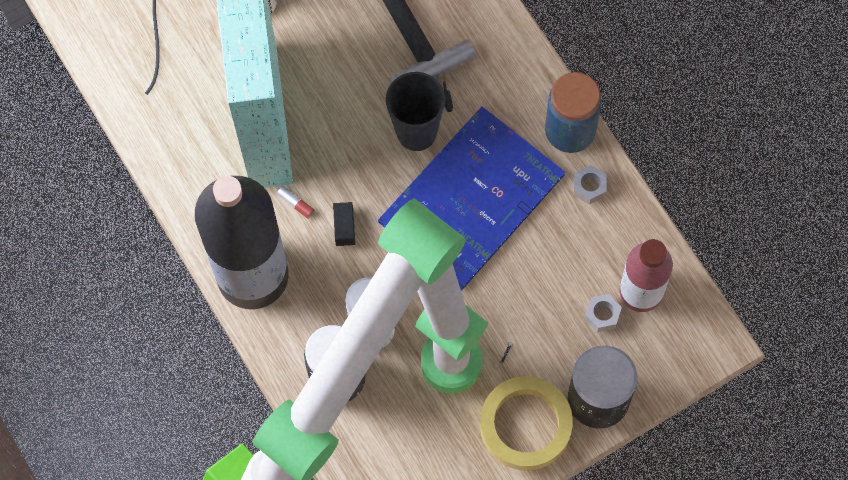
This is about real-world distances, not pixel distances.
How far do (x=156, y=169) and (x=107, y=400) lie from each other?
66.1 centimetres

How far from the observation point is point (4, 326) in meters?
3.183

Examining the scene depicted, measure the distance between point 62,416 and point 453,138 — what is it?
888 millimetres

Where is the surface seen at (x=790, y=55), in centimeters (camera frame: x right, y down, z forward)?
(57.8, -29.1, 330.8)

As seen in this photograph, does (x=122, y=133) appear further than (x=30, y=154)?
No

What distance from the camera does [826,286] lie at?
10.463ft

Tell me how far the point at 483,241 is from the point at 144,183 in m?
0.425

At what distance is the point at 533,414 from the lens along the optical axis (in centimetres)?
248.8

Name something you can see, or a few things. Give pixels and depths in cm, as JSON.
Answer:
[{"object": "book", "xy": [482, 188], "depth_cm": 256.6}, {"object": "nut", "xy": [607, 303], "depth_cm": 251.6}]

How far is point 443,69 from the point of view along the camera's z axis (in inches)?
102.58

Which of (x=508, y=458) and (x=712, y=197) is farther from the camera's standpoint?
(x=712, y=197)

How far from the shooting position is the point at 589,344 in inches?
99.00

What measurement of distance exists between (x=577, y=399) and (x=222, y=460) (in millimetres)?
485

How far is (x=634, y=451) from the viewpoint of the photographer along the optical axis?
3.113 m

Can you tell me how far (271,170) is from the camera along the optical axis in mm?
2526

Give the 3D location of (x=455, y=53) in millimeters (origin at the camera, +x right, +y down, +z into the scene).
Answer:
(39, -232, 2606)

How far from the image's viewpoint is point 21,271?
10.533 feet

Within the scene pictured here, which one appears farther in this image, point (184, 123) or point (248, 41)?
point (184, 123)
